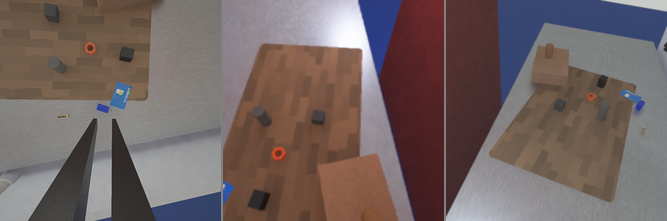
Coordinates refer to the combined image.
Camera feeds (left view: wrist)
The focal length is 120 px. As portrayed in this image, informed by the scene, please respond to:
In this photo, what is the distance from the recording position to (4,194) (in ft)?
1.20

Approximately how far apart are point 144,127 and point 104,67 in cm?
25.6

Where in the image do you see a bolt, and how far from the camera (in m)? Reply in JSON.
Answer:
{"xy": [63, 116], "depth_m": 0.415}

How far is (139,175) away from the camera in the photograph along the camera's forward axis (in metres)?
0.34

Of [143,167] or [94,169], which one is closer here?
[143,167]

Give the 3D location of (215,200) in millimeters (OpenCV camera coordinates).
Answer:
(1313, 1125, 1522)

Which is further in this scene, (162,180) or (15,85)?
(15,85)

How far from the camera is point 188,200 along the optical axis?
1.50m

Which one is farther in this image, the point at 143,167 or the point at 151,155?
the point at 151,155

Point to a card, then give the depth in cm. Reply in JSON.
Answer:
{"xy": [121, 95], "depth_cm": 42.7}

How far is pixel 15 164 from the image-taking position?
0.43 m

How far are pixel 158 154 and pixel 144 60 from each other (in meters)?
0.33

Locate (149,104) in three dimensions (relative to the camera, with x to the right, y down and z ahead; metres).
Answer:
(0.140, -0.022, 0.440)

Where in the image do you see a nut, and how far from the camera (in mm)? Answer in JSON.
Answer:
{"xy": [89, 45], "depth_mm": 395}

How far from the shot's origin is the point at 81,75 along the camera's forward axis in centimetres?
41.2

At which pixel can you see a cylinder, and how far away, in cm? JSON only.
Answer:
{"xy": [56, 65], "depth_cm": 33.6}

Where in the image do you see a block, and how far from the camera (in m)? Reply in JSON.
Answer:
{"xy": [126, 54], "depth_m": 0.375}

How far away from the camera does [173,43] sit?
1.392 ft

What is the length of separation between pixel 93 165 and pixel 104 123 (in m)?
0.16

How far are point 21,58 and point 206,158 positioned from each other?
0.65 m

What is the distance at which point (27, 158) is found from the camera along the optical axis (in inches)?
16.86

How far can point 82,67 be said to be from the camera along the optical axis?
1.342ft

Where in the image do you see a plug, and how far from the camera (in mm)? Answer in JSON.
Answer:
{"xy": [103, 108], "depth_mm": 403}
